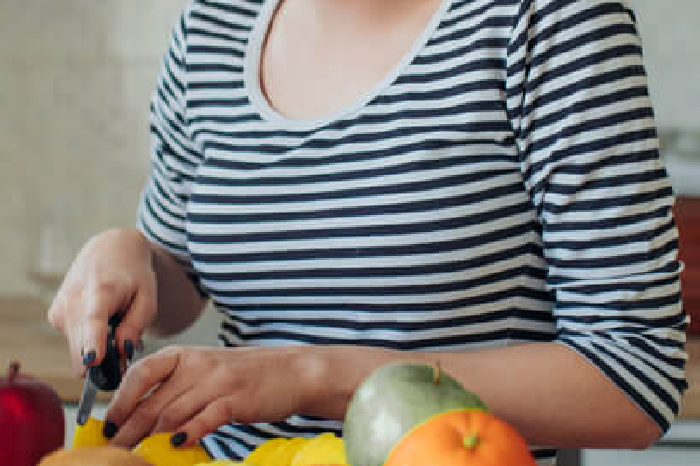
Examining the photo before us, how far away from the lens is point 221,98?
4.32ft

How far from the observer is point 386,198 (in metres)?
1.21

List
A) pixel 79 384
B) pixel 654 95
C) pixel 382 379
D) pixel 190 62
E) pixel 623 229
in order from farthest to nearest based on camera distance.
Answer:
pixel 654 95
pixel 79 384
pixel 190 62
pixel 623 229
pixel 382 379

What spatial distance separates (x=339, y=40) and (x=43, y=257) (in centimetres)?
133

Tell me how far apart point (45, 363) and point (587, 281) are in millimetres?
1243

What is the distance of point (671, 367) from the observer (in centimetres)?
111

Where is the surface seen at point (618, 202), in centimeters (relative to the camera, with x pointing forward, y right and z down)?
(110, 20, -2)

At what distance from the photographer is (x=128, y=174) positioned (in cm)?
270

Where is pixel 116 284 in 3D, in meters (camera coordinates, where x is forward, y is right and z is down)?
(1.11, -0.18, 0.04)

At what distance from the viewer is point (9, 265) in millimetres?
2726

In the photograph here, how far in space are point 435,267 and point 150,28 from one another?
1576 millimetres

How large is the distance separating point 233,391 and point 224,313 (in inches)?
14.0

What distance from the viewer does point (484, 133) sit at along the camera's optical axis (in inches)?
46.4

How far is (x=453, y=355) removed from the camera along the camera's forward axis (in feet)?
3.67

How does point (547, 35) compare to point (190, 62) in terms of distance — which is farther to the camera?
point (190, 62)

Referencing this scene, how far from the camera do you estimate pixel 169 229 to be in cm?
137

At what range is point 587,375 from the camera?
3.53ft

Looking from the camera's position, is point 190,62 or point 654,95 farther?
point 654,95

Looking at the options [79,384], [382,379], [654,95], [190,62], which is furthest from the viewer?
[654,95]

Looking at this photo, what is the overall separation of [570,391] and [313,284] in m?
0.27

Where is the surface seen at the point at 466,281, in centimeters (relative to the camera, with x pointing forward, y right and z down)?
(121, 10, 4)

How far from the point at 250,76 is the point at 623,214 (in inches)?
15.3

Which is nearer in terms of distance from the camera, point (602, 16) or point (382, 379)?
point (382, 379)
